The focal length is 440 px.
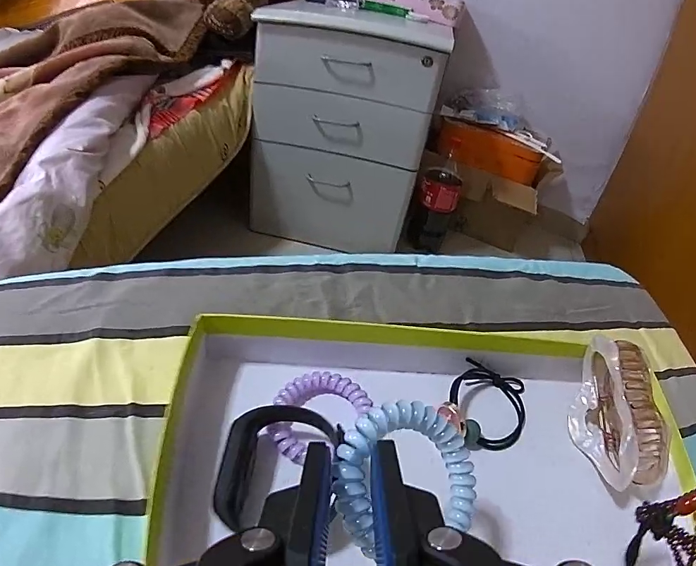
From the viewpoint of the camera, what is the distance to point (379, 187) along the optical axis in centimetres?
96.9

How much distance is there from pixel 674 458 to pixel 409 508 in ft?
0.713

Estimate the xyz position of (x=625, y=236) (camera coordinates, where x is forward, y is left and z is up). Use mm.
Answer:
(1028, -769, 154)

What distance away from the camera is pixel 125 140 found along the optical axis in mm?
622

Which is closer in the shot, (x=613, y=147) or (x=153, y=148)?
(x=153, y=148)

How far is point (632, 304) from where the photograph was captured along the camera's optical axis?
0.330m

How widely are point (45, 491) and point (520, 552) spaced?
231 mm

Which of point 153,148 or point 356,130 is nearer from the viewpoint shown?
point 153,148

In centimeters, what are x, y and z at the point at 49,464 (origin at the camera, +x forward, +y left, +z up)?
(16.1, 14.7, -8.3)

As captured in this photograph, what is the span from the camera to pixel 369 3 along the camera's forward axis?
90.8 centimetres

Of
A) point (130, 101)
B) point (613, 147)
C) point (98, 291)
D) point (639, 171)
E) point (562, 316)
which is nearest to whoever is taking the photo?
point (98, 291)

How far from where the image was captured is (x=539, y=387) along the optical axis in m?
0.241

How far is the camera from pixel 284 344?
21.8 cm

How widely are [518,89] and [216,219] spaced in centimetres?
95.2

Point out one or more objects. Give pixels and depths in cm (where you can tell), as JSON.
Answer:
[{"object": "striped cloth-covered table", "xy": [38, 408], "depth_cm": 18.1}, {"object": "black band", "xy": [239, 457]}, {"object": "grey nightstand", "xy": [348, 117], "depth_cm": 87.0}, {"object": "purple spiral tie", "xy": [320, 389]}, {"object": "green-rimmed white tray", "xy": [327, 329], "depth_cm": 21.5}, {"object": "light blue spiral hair tie", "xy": [454, 457]}]

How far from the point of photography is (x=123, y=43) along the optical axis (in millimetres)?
676

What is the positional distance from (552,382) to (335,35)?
76.7cm

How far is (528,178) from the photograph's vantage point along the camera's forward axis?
1.092 m
